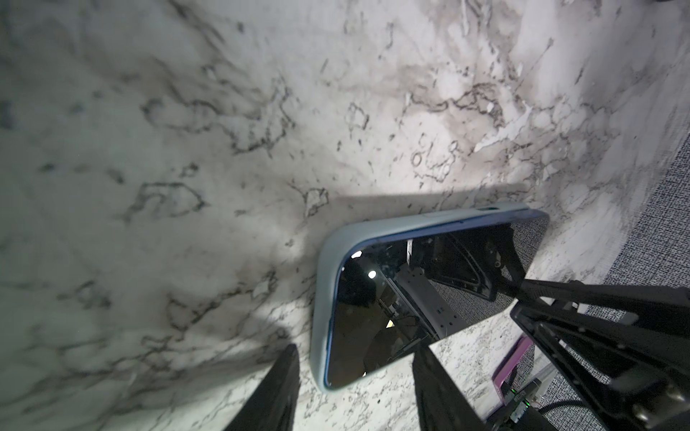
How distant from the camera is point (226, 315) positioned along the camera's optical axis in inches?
3.08

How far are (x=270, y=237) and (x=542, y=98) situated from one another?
6.27 inches

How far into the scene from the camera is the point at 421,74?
0.09 m

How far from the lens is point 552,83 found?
0.13 m

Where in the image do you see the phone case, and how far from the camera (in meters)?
(322, 299), 0.087 meters

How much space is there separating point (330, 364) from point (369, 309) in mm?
25

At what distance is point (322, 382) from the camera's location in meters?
0.10

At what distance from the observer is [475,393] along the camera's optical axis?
27.4 cm

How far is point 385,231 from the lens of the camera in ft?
0.29

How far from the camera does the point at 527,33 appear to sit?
0.356ft

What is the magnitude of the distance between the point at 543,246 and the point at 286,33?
259 millimetres

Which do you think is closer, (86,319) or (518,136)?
(86,319)

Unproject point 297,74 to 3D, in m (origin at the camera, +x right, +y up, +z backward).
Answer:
(-0.015, 0.037, -0.065)

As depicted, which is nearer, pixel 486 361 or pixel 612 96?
pixel 612 96

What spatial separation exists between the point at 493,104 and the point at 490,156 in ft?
0.08

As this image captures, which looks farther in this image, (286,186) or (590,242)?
(590,242)

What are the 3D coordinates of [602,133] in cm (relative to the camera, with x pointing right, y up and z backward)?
(20.9, 6.9, -20.3)

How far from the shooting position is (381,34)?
7.4cm
